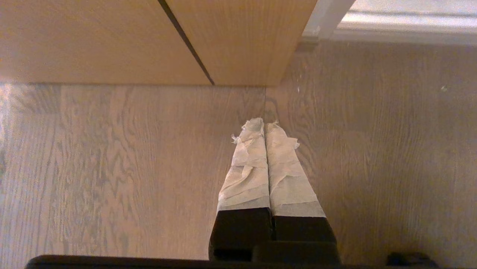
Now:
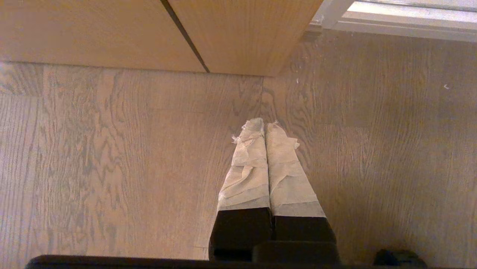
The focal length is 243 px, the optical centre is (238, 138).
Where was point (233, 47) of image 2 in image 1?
[236, 59]
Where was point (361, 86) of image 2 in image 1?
[360, 92]
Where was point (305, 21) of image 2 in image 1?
[299, 31]
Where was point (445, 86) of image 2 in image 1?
[442, 88]
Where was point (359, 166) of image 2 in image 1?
[364, 169]
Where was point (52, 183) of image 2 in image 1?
[68, 195]
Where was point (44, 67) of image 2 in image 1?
[62, 86]
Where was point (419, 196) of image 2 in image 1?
[426, 197]
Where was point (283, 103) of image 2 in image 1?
[286, 111]
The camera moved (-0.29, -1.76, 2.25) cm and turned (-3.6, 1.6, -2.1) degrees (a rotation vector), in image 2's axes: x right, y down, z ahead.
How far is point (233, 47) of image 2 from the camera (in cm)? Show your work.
In image 1: (236, 59)
Lens distortion: small
With the camera's turn undone = (236, 59) rotated by (3.6, -1.6, 2.1) degrees = (232, 42)
Parallax in y = 42 − 47 = -5 px, too small to triangulate
Estimated depth ≈ 37.5 cm
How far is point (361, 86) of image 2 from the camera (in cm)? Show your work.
In image 1: (360, 92)
Lens distortion: small
With the camera's turn undone = (360, 92) rotated by (3.6, -1.6, 2.1) degrees = (355, 81)
Parallax in x = 355 − 361 = -6 px, too small to triangulate
Estimated depth ≈ 56.8 cm
